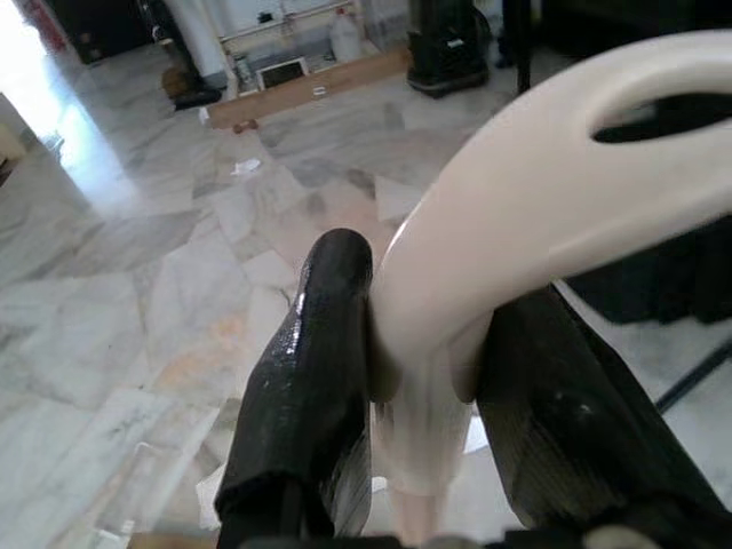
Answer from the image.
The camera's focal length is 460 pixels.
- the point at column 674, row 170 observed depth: 7.4 cm.
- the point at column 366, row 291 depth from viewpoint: 7.3 cm.
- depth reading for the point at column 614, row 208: 8.0 cm.
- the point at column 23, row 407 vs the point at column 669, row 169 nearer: The point at column 669, row 169.
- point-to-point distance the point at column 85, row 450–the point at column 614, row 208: 118.7 cm.
